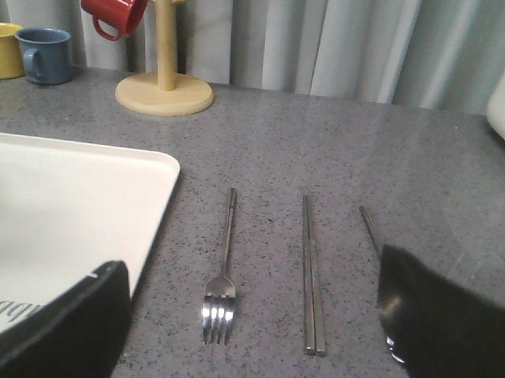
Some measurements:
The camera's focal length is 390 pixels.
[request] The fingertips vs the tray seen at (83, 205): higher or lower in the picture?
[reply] In the picture, the fingertips appear lower than the tray seen at (83, 205).
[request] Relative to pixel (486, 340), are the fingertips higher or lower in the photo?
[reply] In the photo, the fingertips appear higher than pixel (486, 340).
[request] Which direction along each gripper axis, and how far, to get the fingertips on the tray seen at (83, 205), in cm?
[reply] Measured from the fingertips in the gripper frame, the tray seen at (83, 205) lies 16.7 centimetres to the left, 8.5 centimetres down and 24.8 centimetres forward.
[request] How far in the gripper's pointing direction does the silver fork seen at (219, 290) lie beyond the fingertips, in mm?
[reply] 157 millimetres along the approach axis.
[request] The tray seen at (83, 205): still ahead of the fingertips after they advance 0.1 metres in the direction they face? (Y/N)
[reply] Y
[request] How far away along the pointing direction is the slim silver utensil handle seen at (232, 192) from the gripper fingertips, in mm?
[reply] That'd be 292 millimetres.
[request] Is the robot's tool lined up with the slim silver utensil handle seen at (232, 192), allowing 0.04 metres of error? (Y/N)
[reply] N
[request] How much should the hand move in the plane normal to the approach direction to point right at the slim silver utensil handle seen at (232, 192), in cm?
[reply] Aligning the claw with the slim silver utensil handle seen at (232, 192) in the gripper's own frame takes 2.4 centimetres to the left and 9.0 centimetres down.
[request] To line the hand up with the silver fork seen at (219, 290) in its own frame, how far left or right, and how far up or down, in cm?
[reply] The sideways and vertical offset from the gripper's axis to the silver fork seen at (219, 290) is 2.8 centimetres to the left and 11.8 centimetres down.
